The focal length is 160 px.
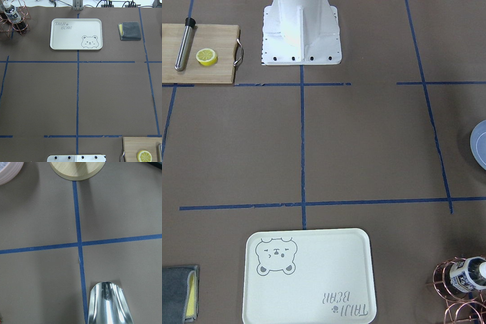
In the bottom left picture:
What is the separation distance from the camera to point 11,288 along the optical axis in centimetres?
38.8

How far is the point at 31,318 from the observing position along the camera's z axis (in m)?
0.380

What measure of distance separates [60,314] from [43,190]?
30.9 centimetres

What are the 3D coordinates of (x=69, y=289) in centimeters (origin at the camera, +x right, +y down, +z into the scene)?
(-2.7, 11.3, 37.7)

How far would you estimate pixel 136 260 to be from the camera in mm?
368

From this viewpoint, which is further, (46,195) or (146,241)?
(46,195)

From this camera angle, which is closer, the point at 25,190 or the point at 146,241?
the point at 146,241

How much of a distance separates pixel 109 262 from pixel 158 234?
13.0 centimetres

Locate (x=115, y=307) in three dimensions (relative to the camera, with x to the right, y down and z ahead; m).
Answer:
(0.076, 0.144, 0.350)

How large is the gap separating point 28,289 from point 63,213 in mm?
208

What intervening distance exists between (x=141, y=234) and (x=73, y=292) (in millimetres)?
211

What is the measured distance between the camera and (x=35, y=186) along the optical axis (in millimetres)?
396

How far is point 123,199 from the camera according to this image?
377 millimetres

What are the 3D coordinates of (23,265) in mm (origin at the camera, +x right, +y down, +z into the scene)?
(-143, 55, 388)

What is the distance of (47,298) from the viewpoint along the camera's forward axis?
380mm

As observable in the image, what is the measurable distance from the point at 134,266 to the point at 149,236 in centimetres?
7.8

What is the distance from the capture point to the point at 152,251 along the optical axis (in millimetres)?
366

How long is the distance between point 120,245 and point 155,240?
78mm

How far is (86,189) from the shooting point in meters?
0.385

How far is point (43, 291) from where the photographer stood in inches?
15.01

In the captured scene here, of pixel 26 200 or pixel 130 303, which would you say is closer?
pixel 130 303
